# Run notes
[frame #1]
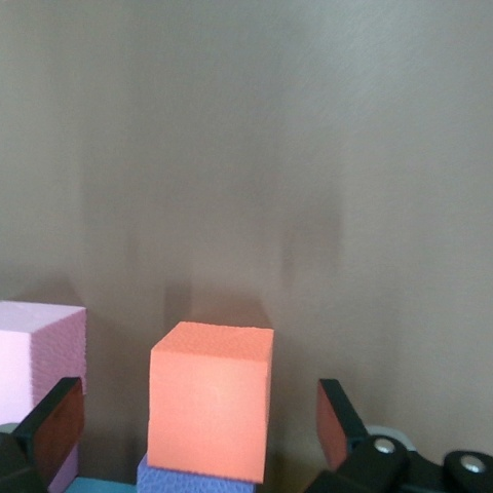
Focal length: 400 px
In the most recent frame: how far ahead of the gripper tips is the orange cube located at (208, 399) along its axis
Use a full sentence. Ignoring sideways offset, the orange cube located at (208, 399) is ahead of the fingertips along the tool axis by 2.4 cm.
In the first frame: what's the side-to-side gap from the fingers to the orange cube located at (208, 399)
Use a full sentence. For the fingers to line up with the orange cube located at (208, 399), the hand should shift 0.3 cm to the right.
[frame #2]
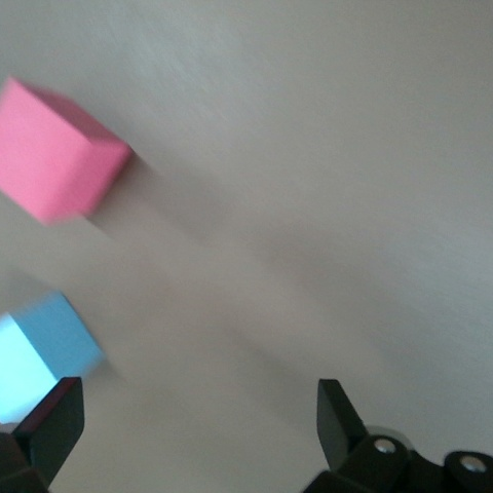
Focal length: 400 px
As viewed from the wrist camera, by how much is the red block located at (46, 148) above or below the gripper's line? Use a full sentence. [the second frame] The up/down move of the end effector in its own frame that lines it up with the red block located at (46, 148) is 11.6 cm up.
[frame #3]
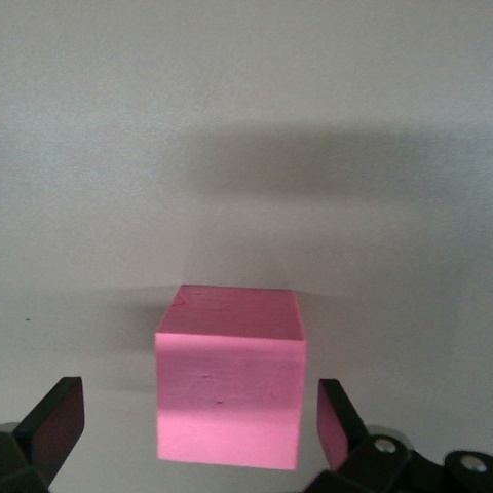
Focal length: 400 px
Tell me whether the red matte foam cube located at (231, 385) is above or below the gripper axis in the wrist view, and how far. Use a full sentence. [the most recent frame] Seen from the wrist camera, the red matte foam cube located at (231, 385) sits off the gripper axis vertically, at 0.8 cm up.
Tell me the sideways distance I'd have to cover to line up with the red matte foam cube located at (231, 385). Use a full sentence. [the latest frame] Seen from the wrist camera, the red matte foam cube located at (231, 385) is offset from the fingertips by 1.3 cm to the right.
